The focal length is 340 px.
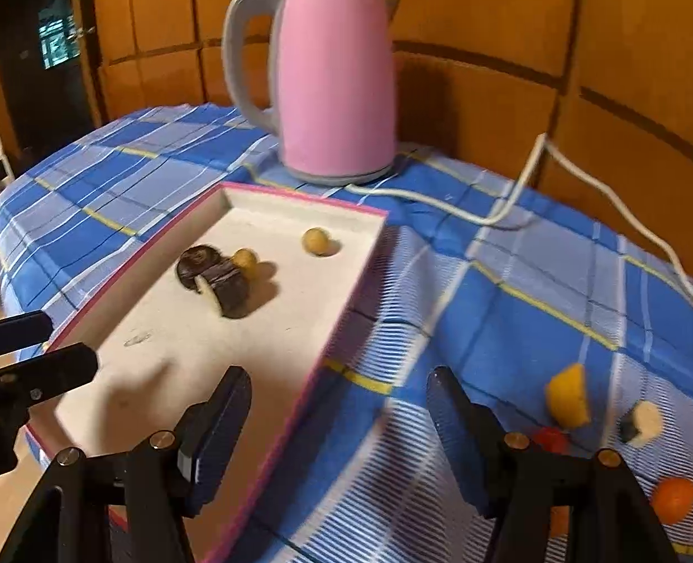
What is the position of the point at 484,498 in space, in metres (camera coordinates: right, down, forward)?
(0.031, 0.049, 0.062)

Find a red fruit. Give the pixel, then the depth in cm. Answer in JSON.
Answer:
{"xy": [550, 440], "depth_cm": 16.4}

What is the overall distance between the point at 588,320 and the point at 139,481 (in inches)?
13.03

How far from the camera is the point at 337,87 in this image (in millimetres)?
305

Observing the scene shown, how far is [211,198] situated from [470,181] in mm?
307

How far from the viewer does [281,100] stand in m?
0.334

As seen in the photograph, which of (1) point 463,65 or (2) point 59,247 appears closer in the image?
(2) point 59,247

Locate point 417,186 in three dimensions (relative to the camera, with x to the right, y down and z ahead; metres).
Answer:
(0.083, -0.109, 0.381)

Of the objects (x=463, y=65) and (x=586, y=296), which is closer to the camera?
(x=586, y=296)

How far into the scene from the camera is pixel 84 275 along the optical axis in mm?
272

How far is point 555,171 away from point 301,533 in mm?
485

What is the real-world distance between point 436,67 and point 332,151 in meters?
0.215

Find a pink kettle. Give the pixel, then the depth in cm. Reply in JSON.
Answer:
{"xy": [329, 80], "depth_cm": 30.0}

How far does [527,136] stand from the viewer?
1.260ft

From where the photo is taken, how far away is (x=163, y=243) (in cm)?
28.0

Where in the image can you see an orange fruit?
(674, 500)

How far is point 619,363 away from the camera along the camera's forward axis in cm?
22.0

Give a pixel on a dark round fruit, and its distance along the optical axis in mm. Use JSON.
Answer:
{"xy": [198, 262], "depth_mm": 254}

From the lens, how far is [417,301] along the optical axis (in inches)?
9.64

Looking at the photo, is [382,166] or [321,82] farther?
[382,166]

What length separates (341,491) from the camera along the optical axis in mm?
160
